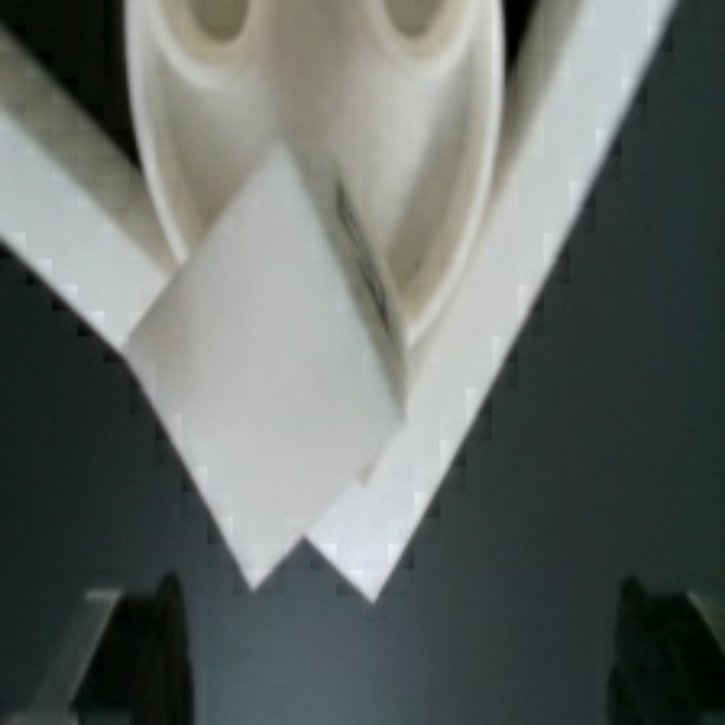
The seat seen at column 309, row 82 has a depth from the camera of 0.162 meters.
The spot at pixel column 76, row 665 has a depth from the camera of 0.069 meters.
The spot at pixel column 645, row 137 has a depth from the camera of 0.182 meters.
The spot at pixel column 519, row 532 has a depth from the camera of 0.217 meters.
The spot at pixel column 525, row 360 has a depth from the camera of 0.199 meters.
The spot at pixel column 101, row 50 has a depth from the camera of 0.162 meters.
